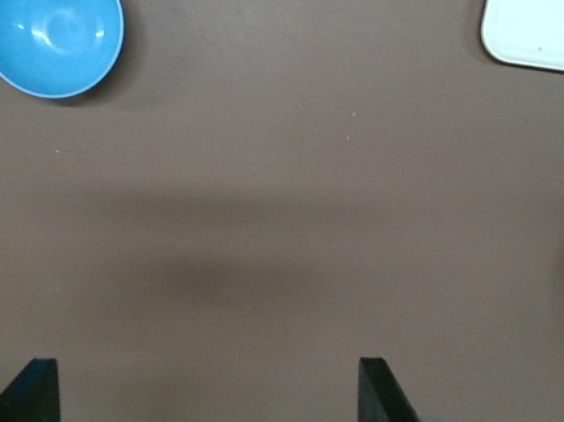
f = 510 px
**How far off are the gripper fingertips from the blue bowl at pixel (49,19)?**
approx. 43.3 cm

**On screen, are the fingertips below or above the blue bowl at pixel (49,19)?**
below

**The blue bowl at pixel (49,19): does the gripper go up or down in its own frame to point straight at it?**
up

